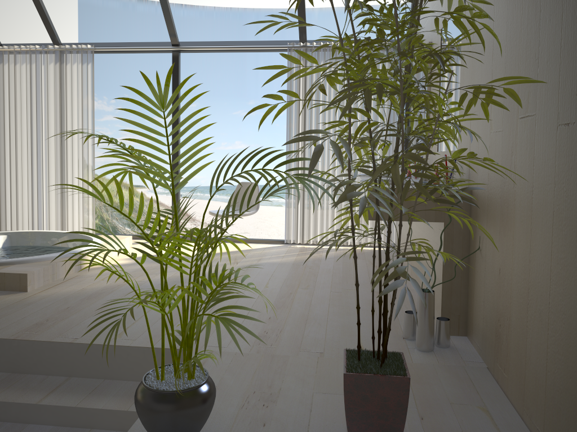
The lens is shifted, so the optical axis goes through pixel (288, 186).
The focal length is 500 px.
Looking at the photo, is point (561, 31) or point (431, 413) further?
point (431, 413)

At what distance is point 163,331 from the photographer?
1.59m

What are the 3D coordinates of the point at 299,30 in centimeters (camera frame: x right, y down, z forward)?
(11, -159, 508)

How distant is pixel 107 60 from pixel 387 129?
568 inches

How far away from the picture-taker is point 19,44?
5577mm

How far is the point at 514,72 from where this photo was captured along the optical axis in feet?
6.41

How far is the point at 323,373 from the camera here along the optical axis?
84.3 inches

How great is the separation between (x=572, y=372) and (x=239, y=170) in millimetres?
14464

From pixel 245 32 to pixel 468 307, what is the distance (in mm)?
14095

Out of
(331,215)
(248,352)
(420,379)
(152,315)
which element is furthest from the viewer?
(331,215)

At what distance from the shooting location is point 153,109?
140 cm

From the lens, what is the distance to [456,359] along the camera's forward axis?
231 cm

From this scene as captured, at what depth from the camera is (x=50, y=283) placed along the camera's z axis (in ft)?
11.7

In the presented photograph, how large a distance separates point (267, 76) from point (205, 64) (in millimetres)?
1951

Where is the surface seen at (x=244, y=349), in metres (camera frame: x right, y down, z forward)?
(-0.21, 0.78, 2.39)

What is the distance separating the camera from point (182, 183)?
1538 mm

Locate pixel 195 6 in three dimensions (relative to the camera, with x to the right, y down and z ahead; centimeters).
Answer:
(-282, -548, 1519)

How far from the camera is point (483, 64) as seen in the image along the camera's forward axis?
2409mm

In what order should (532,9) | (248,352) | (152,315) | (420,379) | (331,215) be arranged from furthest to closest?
(331,215)
(152,315)
(248,352)
(420,379)
(532,9)

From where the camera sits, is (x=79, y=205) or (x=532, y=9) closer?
(x=532, y=9)

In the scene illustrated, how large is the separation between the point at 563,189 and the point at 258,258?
3320 millimetres

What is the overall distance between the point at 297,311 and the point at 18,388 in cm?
149

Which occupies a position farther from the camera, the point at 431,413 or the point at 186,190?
the point at 186,190
